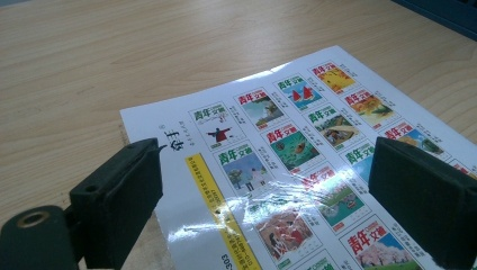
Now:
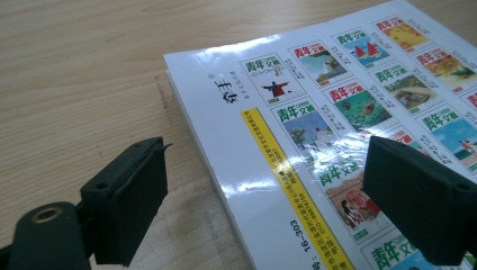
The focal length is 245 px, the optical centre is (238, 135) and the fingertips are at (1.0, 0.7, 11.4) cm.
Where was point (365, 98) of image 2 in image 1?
[297, 138]
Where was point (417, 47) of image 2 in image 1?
[346, 89]
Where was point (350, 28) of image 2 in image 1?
[290, 74]
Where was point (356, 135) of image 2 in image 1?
[287, 173]
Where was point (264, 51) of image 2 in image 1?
[212, 100]
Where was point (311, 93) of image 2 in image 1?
[250, 137]
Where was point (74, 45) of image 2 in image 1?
[47, 98]
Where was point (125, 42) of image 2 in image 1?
[94, 93]
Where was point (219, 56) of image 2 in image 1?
[171, 108]
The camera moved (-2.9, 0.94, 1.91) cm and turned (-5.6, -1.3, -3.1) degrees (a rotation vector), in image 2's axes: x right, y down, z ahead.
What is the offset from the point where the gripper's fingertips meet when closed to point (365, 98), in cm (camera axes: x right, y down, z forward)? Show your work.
In image 1: (297, 138)
Lens distortion: small
Corrected for the turn = (297, 138) rotated by (5.6, 1.3, 3.1) degrees = (303, 117)
Parallax in x = 303 − 365 = -62 px
Pixels from centre = 303 − 238 = 65 px
Depth = (focal length × move right − pixels from centre × move ahead) ÷ parallax = (245 × (-2.9) − 65 × 1.91) ÷ (-62) = (-710.5 − 124.15) ÷ (-62) = -834.65 ÷ (-62) = 13.5 cm
Right of the camera = (x − centre x) × depth ÷ focal length = (365 − 238) × 13.5 ÷ 245 = 7.0 cm
Down from the camera = (y − centre y) × depth ÷ focal length = (98 − 135) × 13.5 ÷ 245 = -2.0 cm
From the fingertips = (right, down, depth) − fingertips = (7.0, -2.0, 13.5) − (1.0, 0.7, 11.4) = (6.0, -2.7, 2.1) cm
Between the fingers? no
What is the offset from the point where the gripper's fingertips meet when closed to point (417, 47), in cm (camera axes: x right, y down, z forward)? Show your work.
In image 1: (346, 89)
Lens distortion: small
Corrected for the turn = (346, 89) rotated by (5.6, 1.3, 3.1) degrees = (358, 69)
Parallax in x = 358 − 417 = -59 px
Pixels from centre = 358 − 238 = 120 px
Depth = (focal length × move right − pixels from centre × move ahead) ÷ parallax = (245 × (-2.9) − 120 × 1.91) ÷ (-59) = (-710.5 − 229.2) ÷ (-59) = -939.7 ÷ (-59) = 15.9 cm
Right of the camera ≈ 11.8 cm
Down from the camera ≈ -5.7 cm
From the fingertips = (right, down, depth) − fingertips = (11.8, -5.7, 15.9) − (1.0, 0.7, 11.4) = (10.8, -6.4, 4.5) cm
Between the fingers? no
